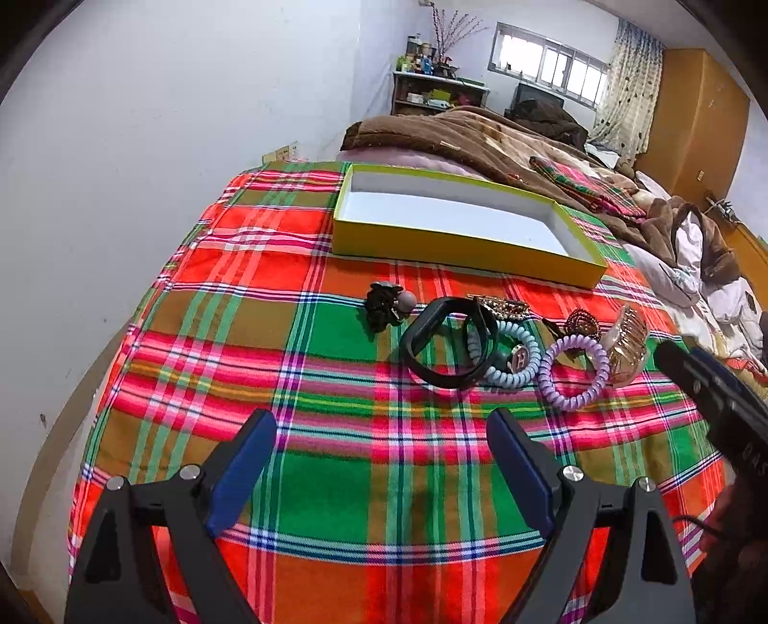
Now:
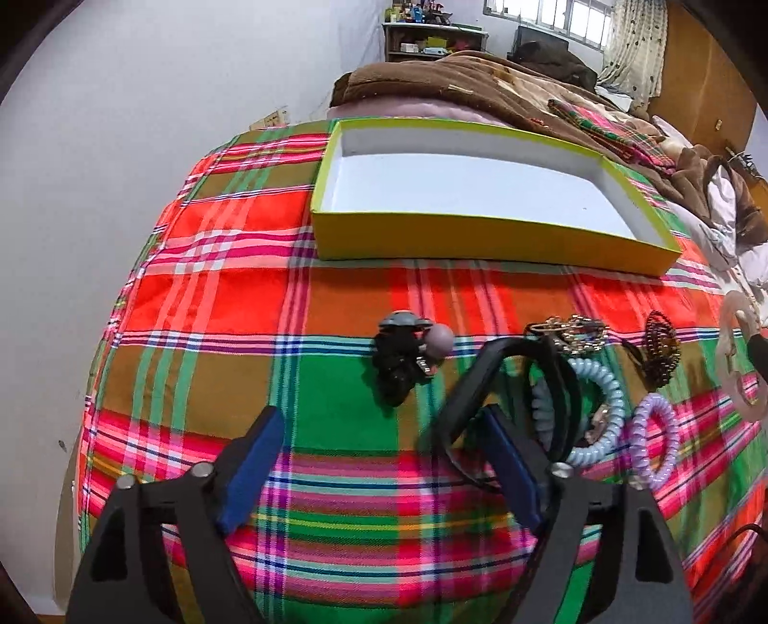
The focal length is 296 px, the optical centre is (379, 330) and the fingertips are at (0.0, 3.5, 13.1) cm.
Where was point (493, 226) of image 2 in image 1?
[449, 240]
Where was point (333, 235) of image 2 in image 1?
[345, 237]
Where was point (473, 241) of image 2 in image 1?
[435, 249]
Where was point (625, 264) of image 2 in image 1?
[557, 276]
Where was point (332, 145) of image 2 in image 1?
[346, 182]
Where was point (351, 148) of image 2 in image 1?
[358, 185]
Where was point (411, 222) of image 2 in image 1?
[396, 233]
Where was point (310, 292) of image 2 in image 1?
[325, 270]
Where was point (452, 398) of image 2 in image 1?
[411, 324]
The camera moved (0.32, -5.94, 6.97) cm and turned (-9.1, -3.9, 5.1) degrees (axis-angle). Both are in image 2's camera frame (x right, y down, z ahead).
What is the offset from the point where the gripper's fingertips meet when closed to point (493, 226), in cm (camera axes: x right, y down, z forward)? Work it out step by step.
Same point in image 1: (449, 240)
Lens distortion: significant, but it mostly cancels in the depth
Without the rotation = (449, 240) rotated by (9.1, 3.9, -5.1) degrees = (465, 176)
Parallax in y = 176 − 226 = -50 px
Pixels from centre = 176 − 330 = -154 px
Depth = (focal length × move down − pixels from centre × move ahead) ÷ parallax = (296 × (-5.94) − (-154) × 6.97) ÷ (-50) = (-1758.24 − (-1073.38)) ÷ (-50) = -684.86 ÷ (-50) = 13.7 cm
Right of the camera ≈ 5.9 cm
Down from the camera ≈ -5.3 cm
Offset = (right, down, depth) − fingertips = (5.9, -5.3, 13.7) − (0.0, 3.5, 13.1) = (5.9, -8.8, 0.6) cm
Would the fingertips close on that exact spot? no
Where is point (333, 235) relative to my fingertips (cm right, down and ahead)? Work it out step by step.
Same point in image 1: (345, 237)
Lens distortion: small
Without the rotation = (345, 237) rotated by (9.1, 3.9, -5.1) degrees = (353, 186)
Parallax in y = 186 − 235 = -49 px
Pixels from centre = 186 − 330 = -144 px
Depth = (focal length × move down − pixels from centre × move ahead) ÷ parallax = (296 × (-5.94) − (-144) × 6.97) ÷ (-49) = (-1758.24 − (-1003.68)) ÷ (-49) = -754.56 ÷ (-49) = 15.4 cm
Right of the camera ≈ -2.5 cm
Down from the camera ≈ -5.2 cm
Offset = (right, down, depth) − fingertips = (-2.5, -5.2, 15.4) − (0.0, 3.5, 13.1) = (-2.5, -8.7, 2.3) cm
Would the fingertips close on that exact spot? no
